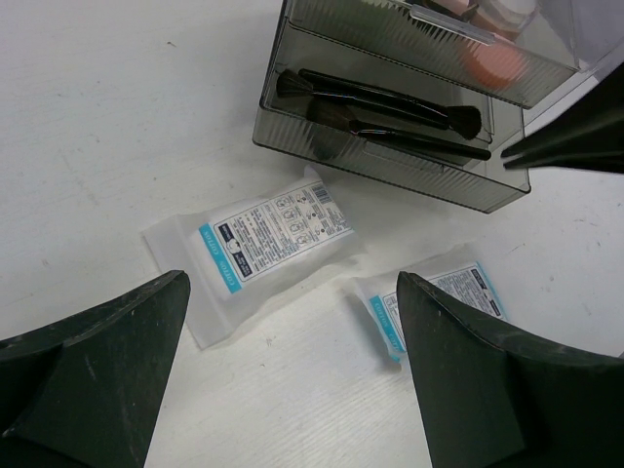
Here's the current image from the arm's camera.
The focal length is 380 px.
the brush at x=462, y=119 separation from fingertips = 30 centimetres.
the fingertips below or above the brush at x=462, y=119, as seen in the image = Below.
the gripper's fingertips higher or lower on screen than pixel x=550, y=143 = Lower.
